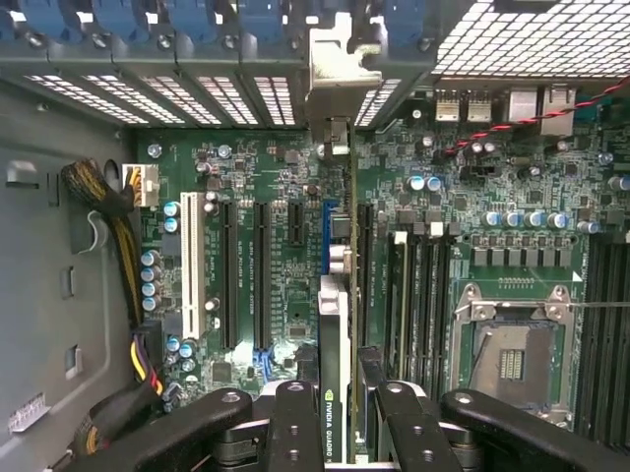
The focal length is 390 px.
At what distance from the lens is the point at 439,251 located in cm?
23.4

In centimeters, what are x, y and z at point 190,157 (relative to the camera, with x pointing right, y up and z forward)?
(-7.4, 5.0, 23.1)

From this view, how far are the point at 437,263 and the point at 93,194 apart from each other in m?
0.188

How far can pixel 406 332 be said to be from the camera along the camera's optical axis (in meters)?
0.236

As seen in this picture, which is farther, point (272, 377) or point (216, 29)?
point (272, 377)

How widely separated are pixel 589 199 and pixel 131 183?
0.872 ft

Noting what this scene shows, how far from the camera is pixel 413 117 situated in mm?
229

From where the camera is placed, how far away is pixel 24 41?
4.69 inches

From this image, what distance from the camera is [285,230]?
0.236m

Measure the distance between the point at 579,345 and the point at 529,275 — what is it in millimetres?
58

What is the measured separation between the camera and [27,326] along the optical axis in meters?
0.154

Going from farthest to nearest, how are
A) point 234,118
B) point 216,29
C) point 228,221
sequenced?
point 228,221 → point 234,118 → point 216,29

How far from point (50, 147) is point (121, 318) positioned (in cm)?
10.7

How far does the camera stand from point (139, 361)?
8.21 inches

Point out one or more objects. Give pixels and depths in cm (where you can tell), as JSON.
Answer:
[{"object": "gpu", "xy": [333, 324]}, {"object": "green motherboard", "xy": [265, 166], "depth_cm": 23.2}]

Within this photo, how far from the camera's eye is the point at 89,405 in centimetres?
19.6

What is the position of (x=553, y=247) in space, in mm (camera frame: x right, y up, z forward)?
(148, -4, 238)

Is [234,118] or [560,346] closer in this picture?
[234,118]
